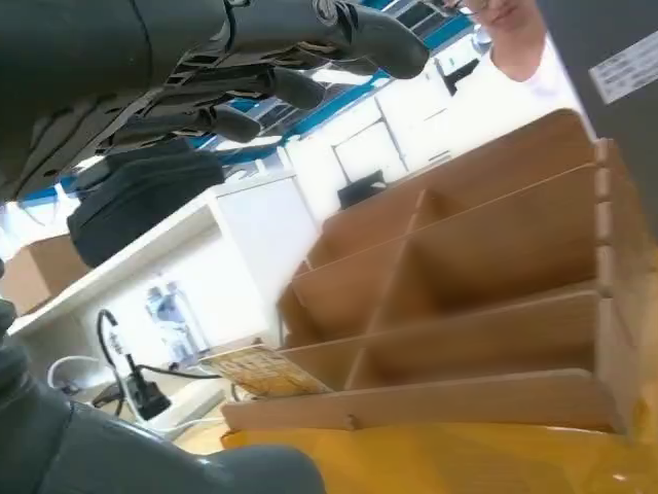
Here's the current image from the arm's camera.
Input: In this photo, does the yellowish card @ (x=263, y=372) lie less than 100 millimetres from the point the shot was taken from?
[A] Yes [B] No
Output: [B] No
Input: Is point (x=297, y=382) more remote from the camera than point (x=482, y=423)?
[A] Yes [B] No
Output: [A] Yes
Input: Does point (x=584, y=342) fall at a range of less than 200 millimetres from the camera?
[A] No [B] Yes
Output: [B] Yes
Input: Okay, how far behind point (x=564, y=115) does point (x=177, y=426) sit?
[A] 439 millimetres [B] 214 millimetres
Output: [B] 214 millimetres
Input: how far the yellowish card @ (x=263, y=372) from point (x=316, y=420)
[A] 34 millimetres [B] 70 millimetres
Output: [A] 34 millimetres
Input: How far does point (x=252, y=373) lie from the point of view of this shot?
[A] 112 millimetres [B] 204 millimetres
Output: [B] 204 millimetres
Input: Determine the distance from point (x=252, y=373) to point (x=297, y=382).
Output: 22 millimetres
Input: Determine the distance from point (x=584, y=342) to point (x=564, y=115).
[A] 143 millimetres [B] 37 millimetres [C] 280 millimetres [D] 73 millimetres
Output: [A] 143 millimetres
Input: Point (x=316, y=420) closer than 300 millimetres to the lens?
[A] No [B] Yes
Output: [B] Yes
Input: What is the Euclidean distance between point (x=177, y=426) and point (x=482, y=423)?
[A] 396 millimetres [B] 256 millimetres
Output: [A] 396 millimetres
